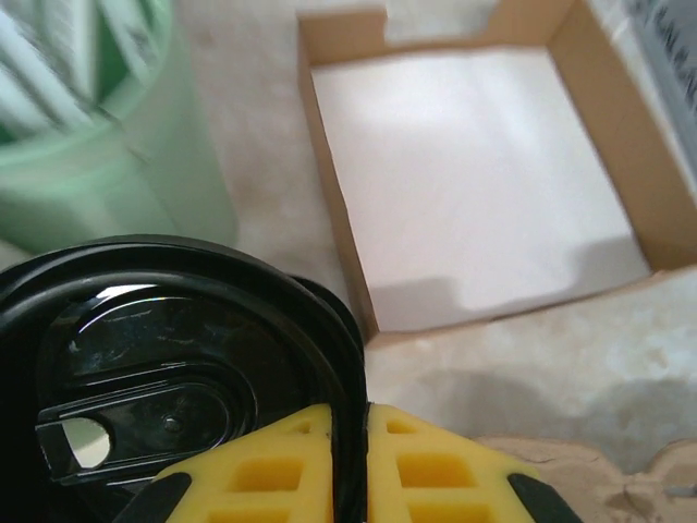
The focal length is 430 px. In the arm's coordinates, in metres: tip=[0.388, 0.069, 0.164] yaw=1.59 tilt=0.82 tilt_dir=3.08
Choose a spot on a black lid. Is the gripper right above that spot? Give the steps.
Black lid: at (163, 349)
Where the gripper would land: (351, 428)
Offset right in the picture ~ -0.041 m
Offset up in the picture ~ 0.016 m
Picture right, in the arm's axes = (cos(yaw), sin(yaw)) = (cos(1.59), sin(1.59)) = (-0.019, 1.000)
Picture up, in the arm's axes = (-sin(yaw), cos(yaw)) = (-1.000, -0.019)
Move = offset right * picture right + offset up * picture up = -0.041 * (-0.019, 1.000) + 0.016 * (-1.000, -0.019) = (-0.015, -0.041) m
New position = tip + move = (0.388, 0.069) + (-0.015, -0.041) = (0.373, 0.028) m
Distance to move = sqrt((-0.015)**2 + (-0.041)**2) = 0.044 m
Lined up (within 0.02 m)? 0.044 >= 0.02, so no
